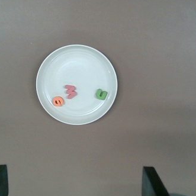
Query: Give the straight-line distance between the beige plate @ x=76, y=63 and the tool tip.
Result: 42.4 cm
